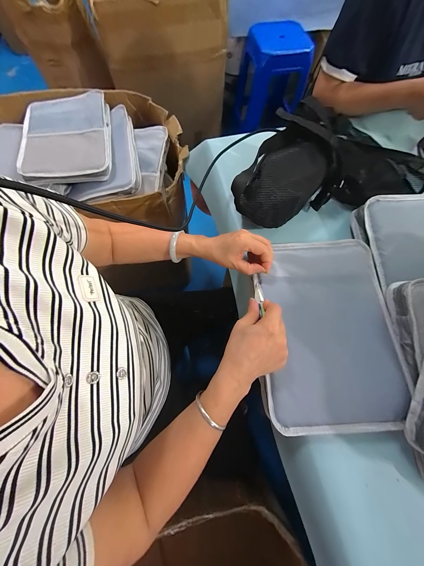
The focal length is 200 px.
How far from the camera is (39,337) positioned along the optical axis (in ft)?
0.562

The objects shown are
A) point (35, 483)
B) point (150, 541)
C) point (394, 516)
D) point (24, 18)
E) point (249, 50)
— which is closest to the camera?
point (35, 483)

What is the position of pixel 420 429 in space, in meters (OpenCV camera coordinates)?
(0.277, 0.195, 0.262)

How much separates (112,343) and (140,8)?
1317 millimetres

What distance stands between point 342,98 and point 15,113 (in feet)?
3.101

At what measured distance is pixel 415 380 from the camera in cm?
29.7

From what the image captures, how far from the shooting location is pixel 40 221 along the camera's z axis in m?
0.193

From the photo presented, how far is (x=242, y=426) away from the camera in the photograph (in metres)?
0.667

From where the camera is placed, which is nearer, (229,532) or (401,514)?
(401,514)

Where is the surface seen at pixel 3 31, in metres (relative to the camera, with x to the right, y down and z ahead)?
(-1.509, -1.815, 1.424)

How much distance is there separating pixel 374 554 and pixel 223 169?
0.717 m

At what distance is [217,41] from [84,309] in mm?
1401

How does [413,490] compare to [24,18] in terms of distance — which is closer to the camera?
[413,490]

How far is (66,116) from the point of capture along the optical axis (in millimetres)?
588

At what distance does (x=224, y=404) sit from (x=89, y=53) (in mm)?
1670

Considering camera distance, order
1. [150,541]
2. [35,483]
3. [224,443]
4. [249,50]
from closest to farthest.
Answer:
[35,483] < [150,541] < [224,443] < [249,50]

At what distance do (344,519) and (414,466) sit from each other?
134 millimetres

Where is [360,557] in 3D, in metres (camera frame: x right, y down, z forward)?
(0.201, 0.369, 0.266)

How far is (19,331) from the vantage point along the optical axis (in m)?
0.158

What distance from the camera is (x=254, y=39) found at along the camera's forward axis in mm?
998

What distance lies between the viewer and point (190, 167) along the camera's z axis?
56.8cm

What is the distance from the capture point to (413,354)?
1.001 feet

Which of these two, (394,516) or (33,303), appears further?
(394,516)
